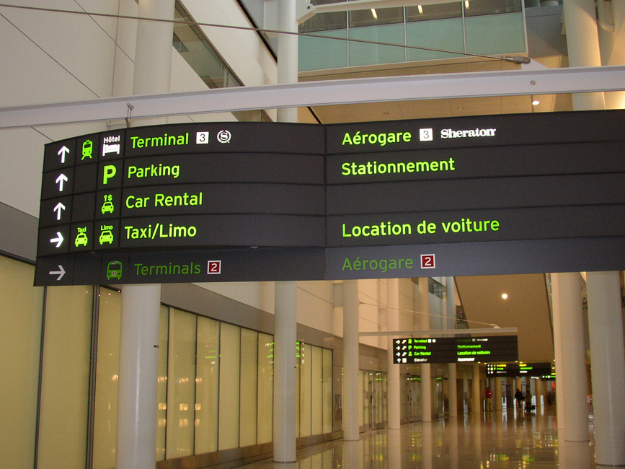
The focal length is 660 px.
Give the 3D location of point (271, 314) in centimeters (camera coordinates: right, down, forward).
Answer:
(-123, 239, 2001)

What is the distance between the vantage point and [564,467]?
13934 millimetres

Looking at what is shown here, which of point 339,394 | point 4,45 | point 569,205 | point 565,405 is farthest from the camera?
point 339,394

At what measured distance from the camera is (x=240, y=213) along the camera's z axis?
6199mm

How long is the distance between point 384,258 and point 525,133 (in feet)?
6.05

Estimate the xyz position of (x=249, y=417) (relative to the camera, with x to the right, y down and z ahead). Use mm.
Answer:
(-1690, 4927, 17951)

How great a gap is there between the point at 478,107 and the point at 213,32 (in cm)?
930

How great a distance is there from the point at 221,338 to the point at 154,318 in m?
6.43

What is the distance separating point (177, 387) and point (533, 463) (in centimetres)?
807

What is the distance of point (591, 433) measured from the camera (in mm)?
27865

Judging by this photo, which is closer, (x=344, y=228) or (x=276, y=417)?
(x=344, y=228)

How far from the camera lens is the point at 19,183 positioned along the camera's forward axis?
30.4ft

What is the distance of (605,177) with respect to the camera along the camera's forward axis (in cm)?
607

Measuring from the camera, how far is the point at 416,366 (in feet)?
140

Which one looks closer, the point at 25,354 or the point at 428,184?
the point at 428,184

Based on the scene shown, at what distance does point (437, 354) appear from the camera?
92.3ft

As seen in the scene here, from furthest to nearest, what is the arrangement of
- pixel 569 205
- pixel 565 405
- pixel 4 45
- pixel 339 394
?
pixel 339 394
pixel 565 405
pixel 4 45
pixel 569 205

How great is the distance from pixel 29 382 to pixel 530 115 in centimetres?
765

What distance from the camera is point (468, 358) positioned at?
1107 inches

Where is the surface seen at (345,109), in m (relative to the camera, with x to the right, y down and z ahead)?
(1.07, -4.04, 21.47)

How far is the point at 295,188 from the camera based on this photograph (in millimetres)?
6351

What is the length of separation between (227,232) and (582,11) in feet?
42.1

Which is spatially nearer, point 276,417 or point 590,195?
point 590,195
